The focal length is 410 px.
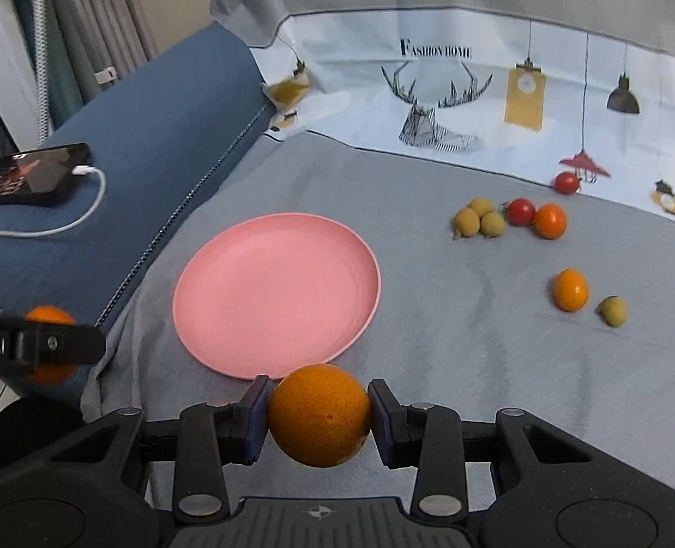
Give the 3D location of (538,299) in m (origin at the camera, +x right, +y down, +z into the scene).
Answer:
(0.196, 0.023, 0.364)

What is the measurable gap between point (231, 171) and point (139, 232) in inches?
7.38

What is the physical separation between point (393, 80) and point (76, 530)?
2.281ft

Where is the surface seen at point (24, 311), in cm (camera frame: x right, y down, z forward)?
(-26.0, 2.9, 26.6)

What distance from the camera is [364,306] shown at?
1.183 ft

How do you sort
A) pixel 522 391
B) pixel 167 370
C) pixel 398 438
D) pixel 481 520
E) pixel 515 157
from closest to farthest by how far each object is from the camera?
pixel 481 520, pixel 398 438, pixel 522 391, pixel 167 370, pixel 515 157

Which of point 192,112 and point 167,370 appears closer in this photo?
point 167,370

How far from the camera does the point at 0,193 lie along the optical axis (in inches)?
11.61

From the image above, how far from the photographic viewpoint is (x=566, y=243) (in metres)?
0.41

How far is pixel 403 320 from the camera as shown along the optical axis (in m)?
0.37

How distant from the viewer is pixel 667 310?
0.33 metres

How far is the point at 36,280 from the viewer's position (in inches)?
11.00

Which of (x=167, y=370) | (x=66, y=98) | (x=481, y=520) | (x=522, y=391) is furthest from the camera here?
(x=66, y=98)

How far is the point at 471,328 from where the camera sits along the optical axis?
13.85 inches

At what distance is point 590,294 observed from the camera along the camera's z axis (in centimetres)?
35.8

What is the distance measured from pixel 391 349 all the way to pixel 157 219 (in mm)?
284

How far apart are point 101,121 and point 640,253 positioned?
2.129ft

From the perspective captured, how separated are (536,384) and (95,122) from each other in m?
0.53

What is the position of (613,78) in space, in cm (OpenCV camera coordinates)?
(43.3, -31.0, 47.8)

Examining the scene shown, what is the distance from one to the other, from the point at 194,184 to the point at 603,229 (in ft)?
1.65

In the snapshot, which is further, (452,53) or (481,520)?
(452,53)

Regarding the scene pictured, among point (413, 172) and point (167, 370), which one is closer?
point (167, 370)

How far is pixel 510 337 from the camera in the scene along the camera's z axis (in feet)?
1.11
